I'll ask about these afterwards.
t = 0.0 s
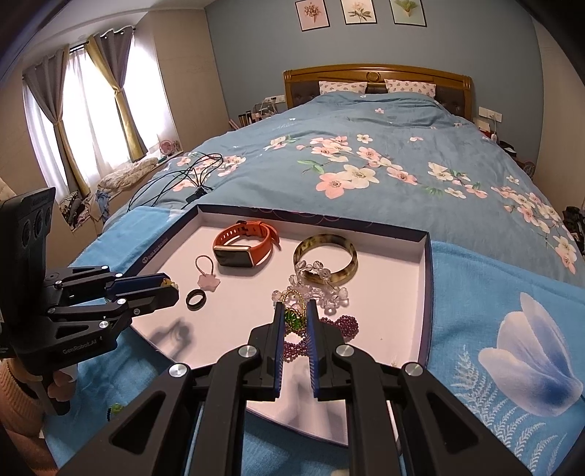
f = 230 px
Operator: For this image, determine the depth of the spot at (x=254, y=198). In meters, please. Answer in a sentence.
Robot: Its depth is about 0.468 m.
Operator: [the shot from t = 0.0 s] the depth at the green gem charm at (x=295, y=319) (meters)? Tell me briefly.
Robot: Roughly 0.171 m from the viewpoint.
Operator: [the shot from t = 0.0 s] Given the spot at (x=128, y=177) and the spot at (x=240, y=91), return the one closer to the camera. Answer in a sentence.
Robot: It looks like the spot at (x=128, y=177) is nearer.
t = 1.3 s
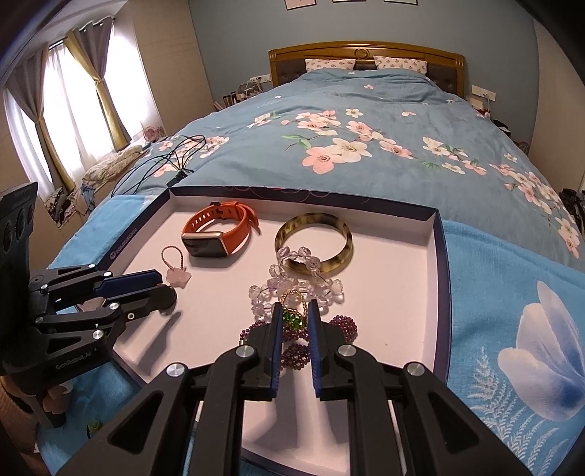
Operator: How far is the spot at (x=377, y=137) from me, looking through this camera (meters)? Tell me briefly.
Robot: Maybe 0.511 m.
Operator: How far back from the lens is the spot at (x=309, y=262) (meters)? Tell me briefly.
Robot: Estimated at 0.154 m.
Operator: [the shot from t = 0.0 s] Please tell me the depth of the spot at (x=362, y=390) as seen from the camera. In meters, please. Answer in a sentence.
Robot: It's 0.058 m away.
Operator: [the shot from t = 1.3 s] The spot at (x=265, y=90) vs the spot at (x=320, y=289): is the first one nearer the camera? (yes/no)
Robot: No.
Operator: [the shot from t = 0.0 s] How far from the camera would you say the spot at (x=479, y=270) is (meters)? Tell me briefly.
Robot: Around 0.166 m.
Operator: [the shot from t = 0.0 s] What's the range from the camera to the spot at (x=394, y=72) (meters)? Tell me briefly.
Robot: Estimated at 1.281 m.
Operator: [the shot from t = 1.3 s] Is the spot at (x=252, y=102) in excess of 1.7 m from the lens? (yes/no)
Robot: No.
